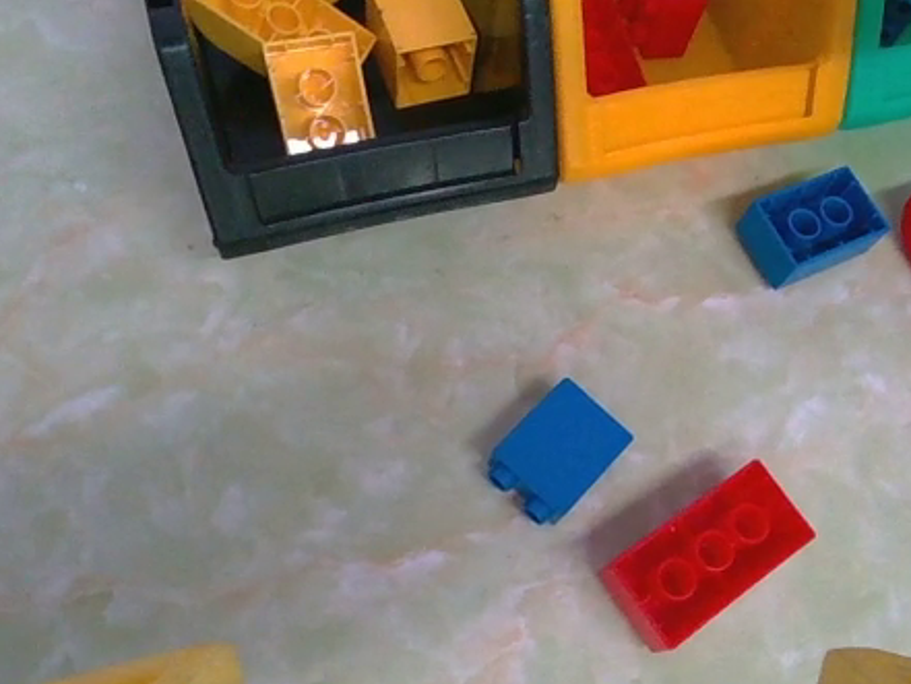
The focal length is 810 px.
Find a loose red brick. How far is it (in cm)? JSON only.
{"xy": [709, 552], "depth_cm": 26.2}
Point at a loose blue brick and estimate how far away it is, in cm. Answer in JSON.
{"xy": [560, 447], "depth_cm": 27.1}
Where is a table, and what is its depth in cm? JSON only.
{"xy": [108, 488], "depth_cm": 25.8}
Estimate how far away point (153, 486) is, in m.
0.260
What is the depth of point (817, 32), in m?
0.308
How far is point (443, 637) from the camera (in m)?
0.258
